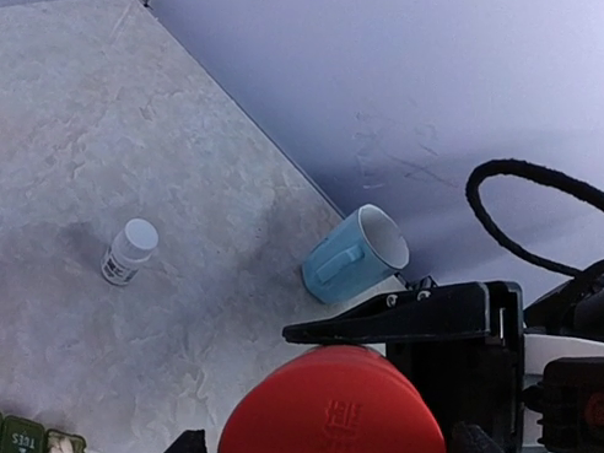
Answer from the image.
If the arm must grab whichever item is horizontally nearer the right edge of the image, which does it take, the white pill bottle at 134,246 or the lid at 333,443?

The lid.

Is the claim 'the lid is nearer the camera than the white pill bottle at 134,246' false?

No.

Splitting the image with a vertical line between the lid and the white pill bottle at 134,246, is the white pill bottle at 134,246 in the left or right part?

Left.

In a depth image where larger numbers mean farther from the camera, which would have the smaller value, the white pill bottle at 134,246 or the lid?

The lid.

